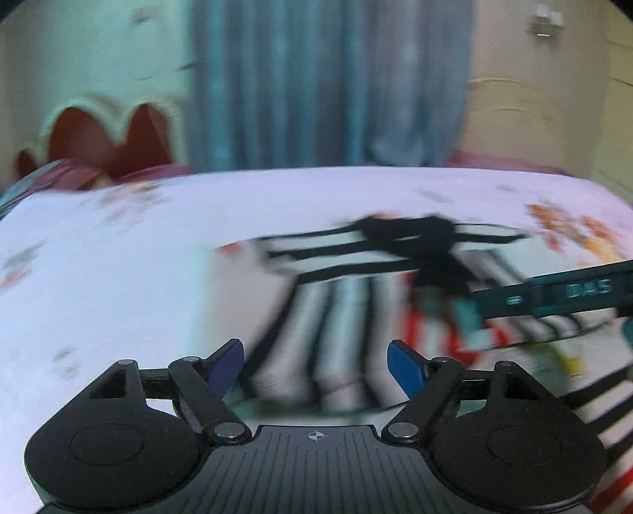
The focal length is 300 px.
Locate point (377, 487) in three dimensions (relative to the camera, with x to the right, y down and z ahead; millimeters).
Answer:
(11, 40, 44)

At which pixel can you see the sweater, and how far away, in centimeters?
(344, 312), 26.4 centimeters

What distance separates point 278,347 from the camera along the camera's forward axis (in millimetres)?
230

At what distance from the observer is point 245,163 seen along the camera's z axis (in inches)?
57.66

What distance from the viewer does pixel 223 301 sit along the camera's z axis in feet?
0.885

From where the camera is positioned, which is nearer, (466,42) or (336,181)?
(336,181)

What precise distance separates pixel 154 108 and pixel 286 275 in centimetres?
152.9

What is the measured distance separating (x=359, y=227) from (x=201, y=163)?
135.1cm

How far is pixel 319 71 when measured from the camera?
48.44 inches

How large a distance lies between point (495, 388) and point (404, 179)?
1.707 feet

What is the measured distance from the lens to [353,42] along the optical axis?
1120 mm

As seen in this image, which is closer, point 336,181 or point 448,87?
point 336,181

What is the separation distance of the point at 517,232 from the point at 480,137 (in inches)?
60.25

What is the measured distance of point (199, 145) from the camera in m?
1.369

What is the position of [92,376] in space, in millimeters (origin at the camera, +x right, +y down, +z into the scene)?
(-196, 89, 190)

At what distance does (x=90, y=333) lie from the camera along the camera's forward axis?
0.742 feet

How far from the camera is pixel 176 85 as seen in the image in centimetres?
118.7

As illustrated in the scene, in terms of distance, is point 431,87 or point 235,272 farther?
point 431,87
